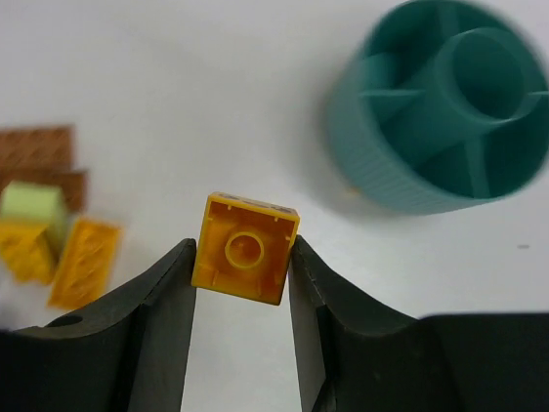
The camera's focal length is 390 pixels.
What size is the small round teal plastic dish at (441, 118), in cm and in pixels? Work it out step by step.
True span ≈ 15.7 cm
Opposite edges: (380, 204), (509, 27)
Span in the image = √((509 - 380)² + (204 - 27)²) = 219 px
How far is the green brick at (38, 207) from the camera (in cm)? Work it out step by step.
True span ≈ 4.8 cm
Opposite edges: (5, 187), (68, 225)
Span in the image = √((68 - 5)² + (225 - 187)²) = 74 px
Depth = focal length × true span / span in the image = 390 × 4.8 / 74 = 25.3 cm
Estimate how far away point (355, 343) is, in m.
0.043
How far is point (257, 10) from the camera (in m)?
0.352
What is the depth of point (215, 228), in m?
0.138
